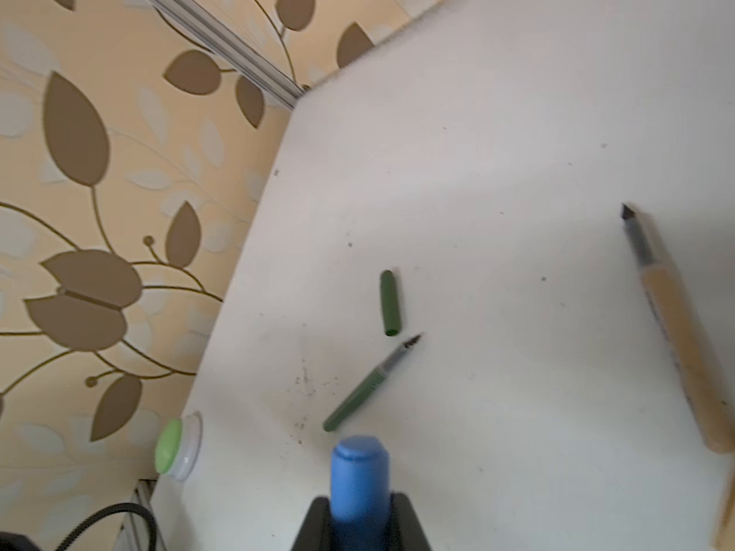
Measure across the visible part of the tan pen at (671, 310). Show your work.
Physical size ≈ 12.0 cm
Endpoints: (630, 207), (728, 452)
Size in the image = √((728 − 630)² + (452 − 207)²) = 264 px
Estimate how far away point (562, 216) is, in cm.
25.0
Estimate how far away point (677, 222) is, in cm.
20.1
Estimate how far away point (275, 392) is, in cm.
44.4
